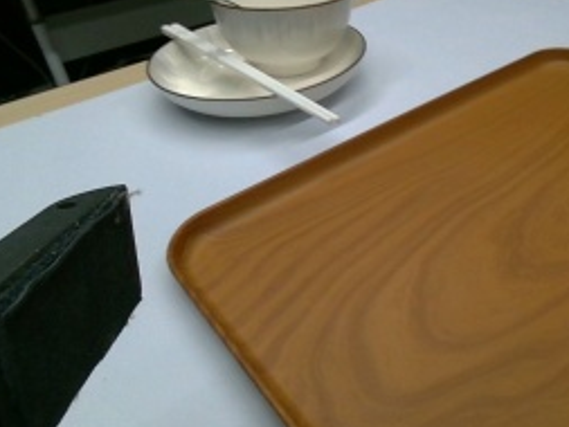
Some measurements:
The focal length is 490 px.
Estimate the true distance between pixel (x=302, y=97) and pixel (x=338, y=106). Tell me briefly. distance from pixel (x=302, y=97) to pixel (x=338, y=106) is roughly 2.5in
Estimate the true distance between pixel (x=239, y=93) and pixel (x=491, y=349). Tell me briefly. distance from pixel (x=239, y=93) to pixel (x=491, y=349) is roughly 11.1in
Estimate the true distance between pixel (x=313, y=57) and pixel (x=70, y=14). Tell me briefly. distance from pixel (x=313, y=57) to pixel (x=70, y=14) is roughly 53.8in
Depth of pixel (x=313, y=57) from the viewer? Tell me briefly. Relative to the camera, pixel (x=313, y=57) sits at a depth of 15.4in.
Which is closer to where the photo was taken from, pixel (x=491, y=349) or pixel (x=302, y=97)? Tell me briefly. Pixel (x=491, y=349) and pixel (x=302, y=97) differ in depth, and the closer of them is pixel (x=491, y=349).
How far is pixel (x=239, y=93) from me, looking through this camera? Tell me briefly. The depth of pixel (x=239, y=93) is 15.7in.
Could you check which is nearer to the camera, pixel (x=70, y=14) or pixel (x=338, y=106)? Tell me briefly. Of pixel (x=70, y=14) and pixel (x=338, y=106), nearest the camera position is pixel (x=338, y=106).
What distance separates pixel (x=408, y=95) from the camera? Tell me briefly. The z-distance from the camera to pixel (x=408, y=95) is 15.1in.
